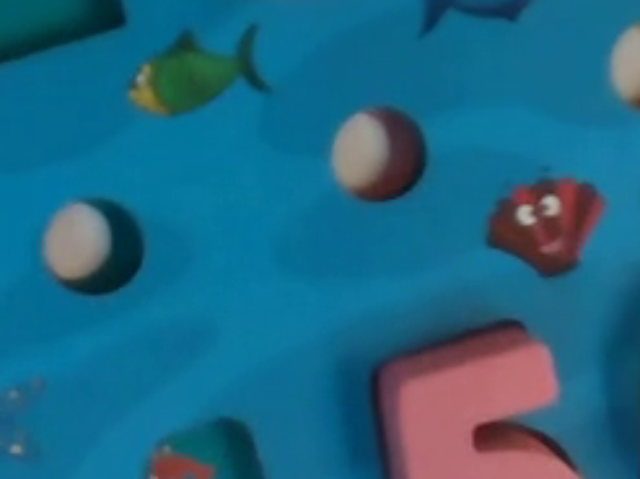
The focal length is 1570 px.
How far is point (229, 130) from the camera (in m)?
0.201
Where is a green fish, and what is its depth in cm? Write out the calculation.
Location: (182, 78)
Opposite edges: (132, 85), (253, 55)
Span in pixels = sqrt((253 - 132)^2 + (85 - 55)^2) = 125 px
Physical span: about 1.6 cm
Depth = focal length * physical span / span in pixels = 1570 * 1.6 / 125 = 20.1 cm
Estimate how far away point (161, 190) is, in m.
0.201
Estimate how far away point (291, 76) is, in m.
0.202
